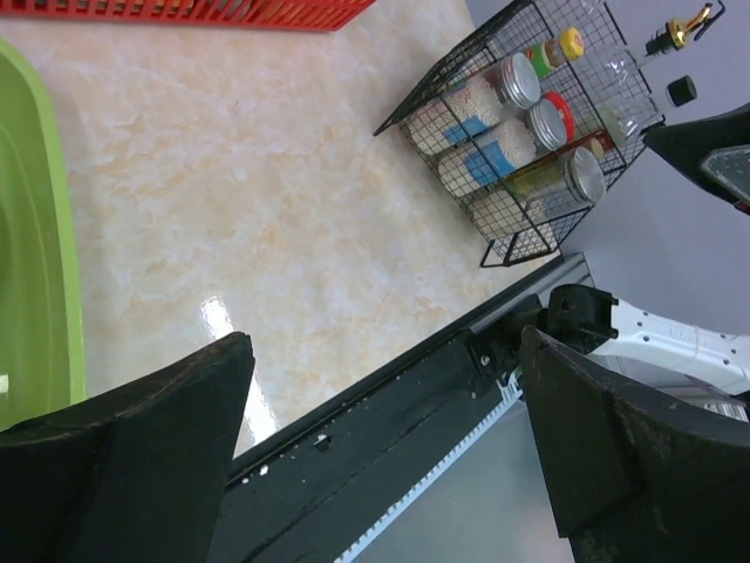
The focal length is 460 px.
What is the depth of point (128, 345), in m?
0.363
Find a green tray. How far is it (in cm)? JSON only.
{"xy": [42, 378], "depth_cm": 29.9}
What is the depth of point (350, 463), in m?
0.466
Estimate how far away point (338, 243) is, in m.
0.519
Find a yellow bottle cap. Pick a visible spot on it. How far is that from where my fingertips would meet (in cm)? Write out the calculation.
Where the fingertips would meet: at (383, 341), depth ≈ 14.9 cm
Yellow bottle cap: at (571, 40), depth ≈ 49.5 cm
Forward = object depth - fingertip depth = 49.5 - 14.9 = 34.6 cm
Right of the fingertips ≈ 20.7 cm
Down from the fingertips ≈ -28.3 cm
Distance = √(forward² + right² + down²) = √(34.6² + 20.7² + (-28.3)²) = 49.3 cm
